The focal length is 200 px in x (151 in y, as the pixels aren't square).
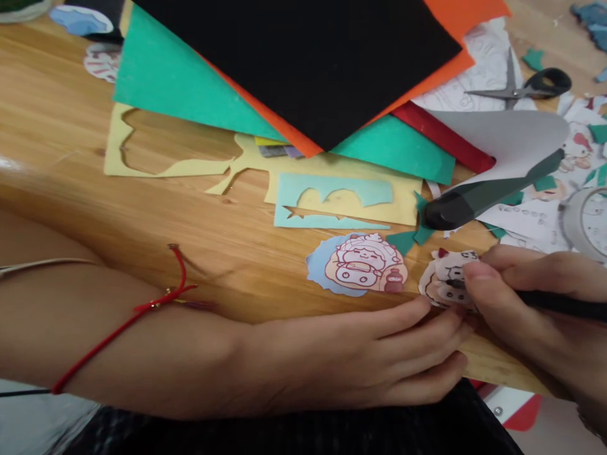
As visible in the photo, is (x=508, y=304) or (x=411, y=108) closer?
(x=508, y=304)

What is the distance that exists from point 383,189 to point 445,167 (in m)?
0.052

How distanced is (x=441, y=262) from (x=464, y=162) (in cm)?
10.3

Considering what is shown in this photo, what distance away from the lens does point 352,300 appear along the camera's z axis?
13.0cm

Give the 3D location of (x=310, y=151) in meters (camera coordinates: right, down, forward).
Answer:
(0.005, -0.058, 0.115)

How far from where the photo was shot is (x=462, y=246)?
133 mm

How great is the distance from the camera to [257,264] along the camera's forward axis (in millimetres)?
135

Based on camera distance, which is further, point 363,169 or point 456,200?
point 363,169

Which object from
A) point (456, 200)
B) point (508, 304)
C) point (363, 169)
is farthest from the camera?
point (363, 169)

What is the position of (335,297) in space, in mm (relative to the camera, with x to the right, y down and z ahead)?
(22, 62, 130)

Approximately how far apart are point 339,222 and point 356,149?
6.2 centimetres

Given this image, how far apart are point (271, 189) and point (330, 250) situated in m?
0.067

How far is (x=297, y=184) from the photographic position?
0.138m

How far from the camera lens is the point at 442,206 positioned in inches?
4.66

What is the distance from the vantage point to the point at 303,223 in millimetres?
135

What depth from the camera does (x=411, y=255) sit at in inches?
5.31

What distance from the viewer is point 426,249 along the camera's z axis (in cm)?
13.4

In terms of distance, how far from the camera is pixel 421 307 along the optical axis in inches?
4.35

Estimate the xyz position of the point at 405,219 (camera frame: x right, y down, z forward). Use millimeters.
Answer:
(74, -8, 134)

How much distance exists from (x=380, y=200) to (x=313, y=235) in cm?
5.8

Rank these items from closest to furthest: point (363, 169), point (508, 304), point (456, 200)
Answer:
1. point (508, 304)
2. point (456, 200)
3. point (363, 169)

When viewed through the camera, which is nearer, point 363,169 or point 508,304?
point 508,304

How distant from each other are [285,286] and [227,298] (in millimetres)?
35
